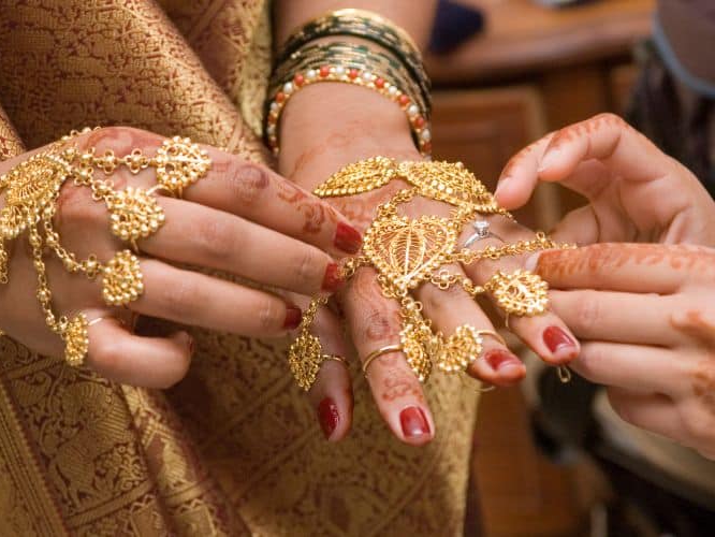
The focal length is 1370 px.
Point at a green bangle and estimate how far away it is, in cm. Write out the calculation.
Pixel: (366, 32)
Endpoints: (304, 25), (421, 55)
Apparent size = sqrt((421 - 304)**2 + (55 - 25)**2) = 121 px
Physical size ~ 5.8 cm
Distance from the camera = focal length * physical size / apparent size = 1370 * 5.8 / 121 = 65.7 cm
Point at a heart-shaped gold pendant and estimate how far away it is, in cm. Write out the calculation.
Pixel: (408, 248)
Endpoints: (366, 255), (455, 240)
Apparent size = sqrt((455 - 366)**2 + (255 - 240)**2) = 90 px
Physical size ~ 3.8 cm
Distance from the camera = focal length * physical size / apparent size = 1370 * 3.8 / 90 = 57.8 cm
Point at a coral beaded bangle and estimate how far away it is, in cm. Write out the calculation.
Pixel: (354, 80)
Endpoints: (273, 92), (425, 112)
Apparent size = sqrt((425 - 273)**2 + (112 - 92)**2) = 153 px
Physical size ~ 7.3 cm
Distance from the camera = focal length * physical size / apparent size = 1370 * 7.3 / 153 = 65.4 cm
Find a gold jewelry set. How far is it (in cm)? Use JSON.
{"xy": [30, 197], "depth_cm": 51.9}
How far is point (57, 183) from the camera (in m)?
0.516
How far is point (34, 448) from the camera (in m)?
0.587
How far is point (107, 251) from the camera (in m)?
0.507
